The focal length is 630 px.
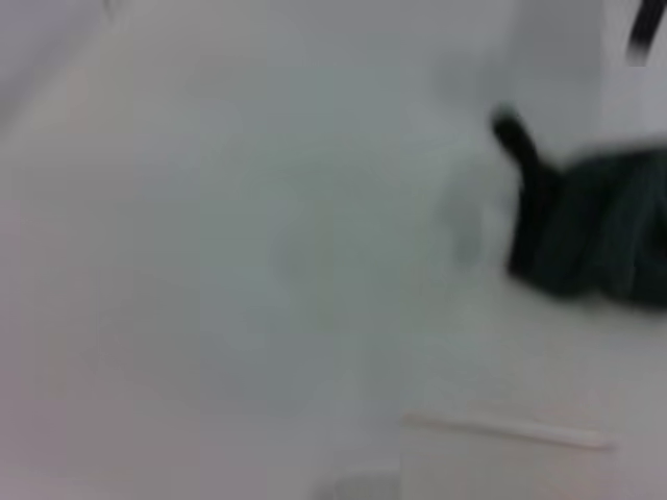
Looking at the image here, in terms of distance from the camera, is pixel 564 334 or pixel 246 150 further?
pixel 246 150

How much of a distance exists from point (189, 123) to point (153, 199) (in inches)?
2.28

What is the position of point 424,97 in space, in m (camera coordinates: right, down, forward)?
(0.059, -0.094, 0.384)

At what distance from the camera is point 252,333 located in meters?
0.292

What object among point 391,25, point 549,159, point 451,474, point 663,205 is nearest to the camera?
point 451,474

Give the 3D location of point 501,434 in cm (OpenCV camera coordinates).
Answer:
(7.3, 7.6, 26.6)

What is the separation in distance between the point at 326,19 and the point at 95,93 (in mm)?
156

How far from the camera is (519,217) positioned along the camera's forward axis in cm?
32.0

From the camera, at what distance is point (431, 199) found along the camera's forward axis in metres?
0.339

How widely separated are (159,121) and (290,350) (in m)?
0.166

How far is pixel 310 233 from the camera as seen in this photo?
0.325 metres

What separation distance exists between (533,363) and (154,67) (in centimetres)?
27.9

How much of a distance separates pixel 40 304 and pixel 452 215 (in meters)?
0.207

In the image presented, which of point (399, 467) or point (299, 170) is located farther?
point (299, 170)

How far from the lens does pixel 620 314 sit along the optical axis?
30.0 cm

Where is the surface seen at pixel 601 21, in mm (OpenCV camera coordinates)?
(184, -155, 428)

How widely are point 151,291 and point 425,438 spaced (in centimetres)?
14.3

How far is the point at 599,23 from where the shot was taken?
427mm

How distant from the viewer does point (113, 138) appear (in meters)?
0.360

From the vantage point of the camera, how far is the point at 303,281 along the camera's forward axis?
0.308 metres

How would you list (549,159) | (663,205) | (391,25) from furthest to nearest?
(391,25) > (549,159) > (663,205)

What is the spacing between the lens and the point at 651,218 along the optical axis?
0.302 m

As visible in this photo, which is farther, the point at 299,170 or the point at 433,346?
the point at 299,170
